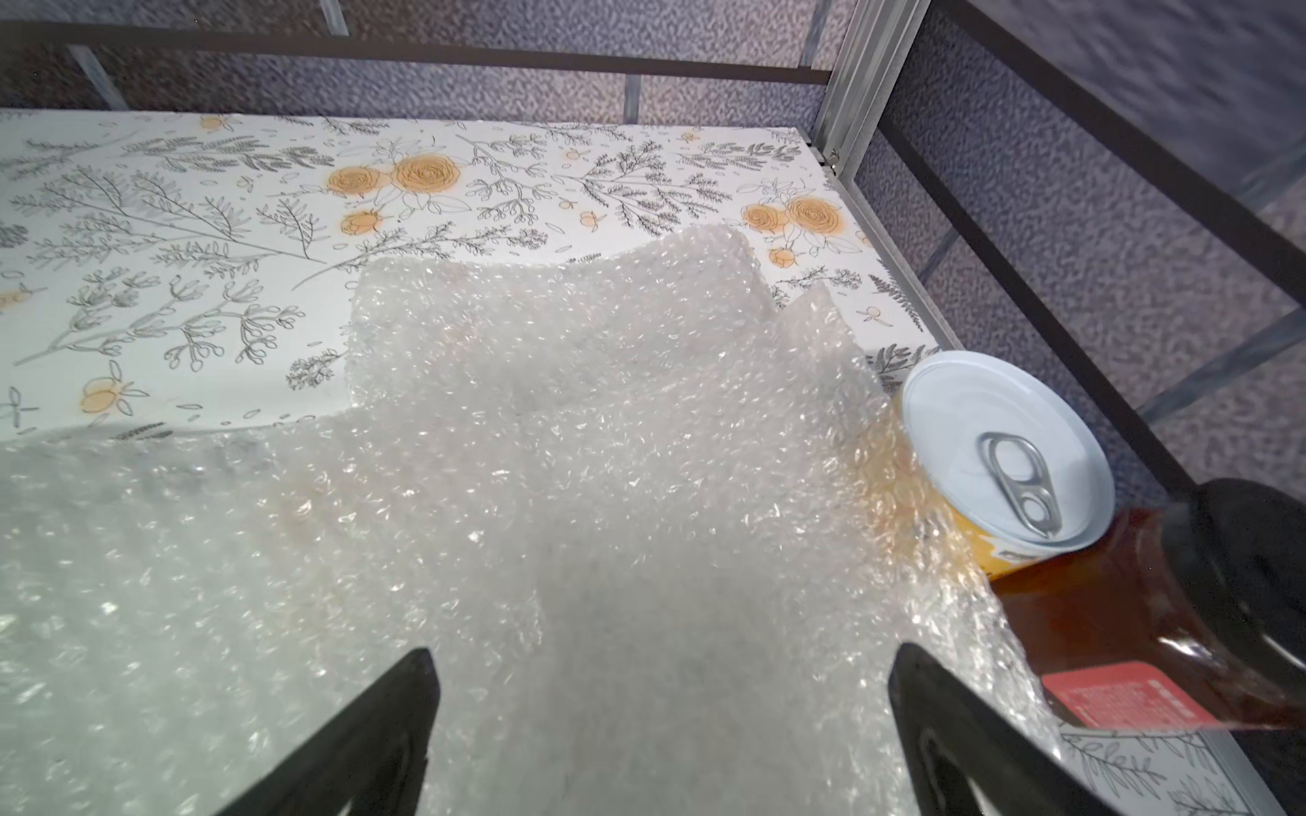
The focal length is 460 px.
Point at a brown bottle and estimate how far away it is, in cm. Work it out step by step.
Location: (1158, 624)
Endpoints: (1149, 510), (1149, 727)
Apparent span = 727 - 510 = 217 px
True span ~ 6.6 cm
Distance = focal length * true span / apparent span = 460 * 6.6 / 217 = 14.0 cm
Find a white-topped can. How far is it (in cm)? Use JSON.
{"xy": [973, 403], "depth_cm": 17.2}
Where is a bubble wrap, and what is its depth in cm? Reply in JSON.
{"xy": [619, 497], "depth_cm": 16.9}
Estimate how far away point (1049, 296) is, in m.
0.296
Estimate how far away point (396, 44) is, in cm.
33.3
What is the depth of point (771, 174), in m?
0.354
